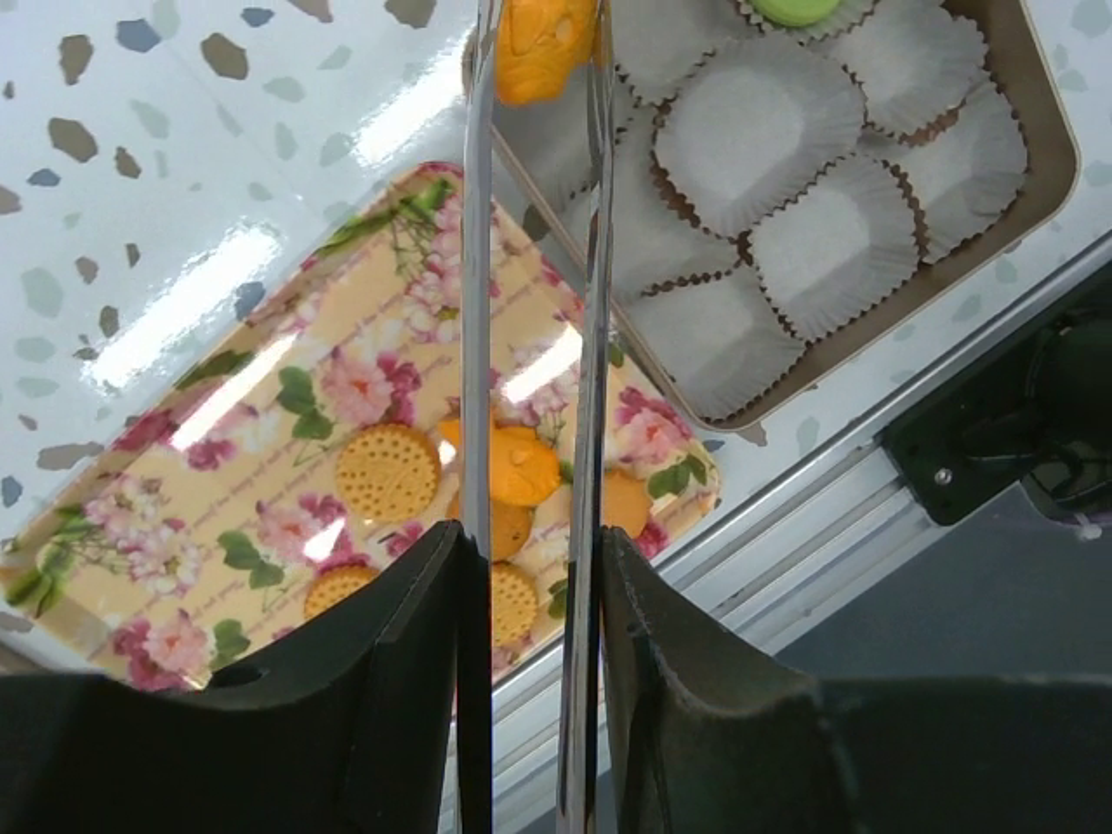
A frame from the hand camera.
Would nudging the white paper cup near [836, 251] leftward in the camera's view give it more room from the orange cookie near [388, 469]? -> no
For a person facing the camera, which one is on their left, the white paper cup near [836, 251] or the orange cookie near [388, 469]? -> the white paper cup
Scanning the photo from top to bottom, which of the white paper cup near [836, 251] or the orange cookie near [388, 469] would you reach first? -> the white paper cup
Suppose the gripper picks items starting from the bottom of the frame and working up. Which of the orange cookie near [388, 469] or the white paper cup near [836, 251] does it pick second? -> the white paper cup
